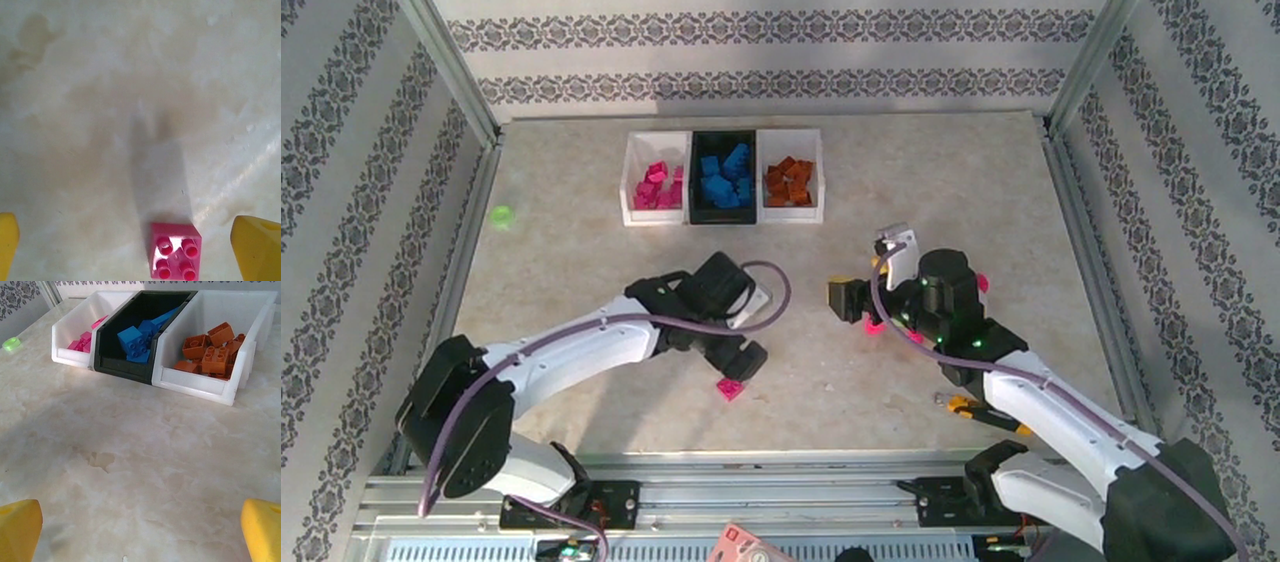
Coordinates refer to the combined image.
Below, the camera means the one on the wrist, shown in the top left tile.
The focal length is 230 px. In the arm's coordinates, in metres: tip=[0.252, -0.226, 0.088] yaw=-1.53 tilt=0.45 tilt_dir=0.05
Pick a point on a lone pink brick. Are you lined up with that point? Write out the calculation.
Lone pink brick: pixel (175, 250)
Where the gripper would land: (124, 188)
Error right in the picture ~ 0.034 m
Error up in the picture ~ -0.037 m
Picture right, in the arm's axes = (cos(yaw), sin(yaw)) = (cos(-1.53), sin(-1.53)) = (0.041, -0.999)
Picture up, in the arm's axes = (-sin(yaw), cos(yaw)) = (0.999, 0.041)
Move = error right * picture right + error up * picture up = 0.034 * (0.041, -0.999) + (-0.037) * (0.999, 0.041) = (-0.036, -0.035) m
Goal = tip + move = (0.252, -0.226) + (-0.036, -0.035) = (0.216, -0.261) m
Length of the move = sqrt((-0.036)**2 + (-0.035)**2) = 0.050 m
Lined up (within 0.02 m)? 0.050 >= 0.02, so no
